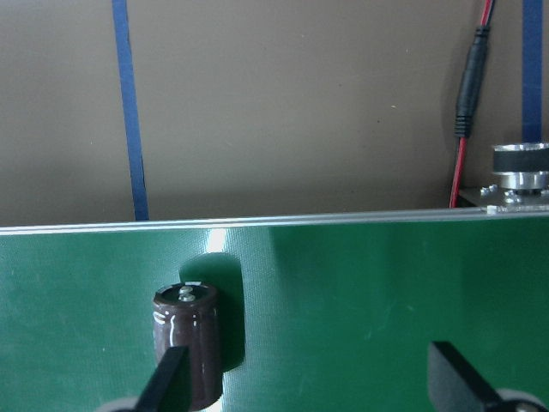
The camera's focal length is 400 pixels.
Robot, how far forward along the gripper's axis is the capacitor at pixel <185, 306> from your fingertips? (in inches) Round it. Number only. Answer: 1
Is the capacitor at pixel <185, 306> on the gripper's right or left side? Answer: left
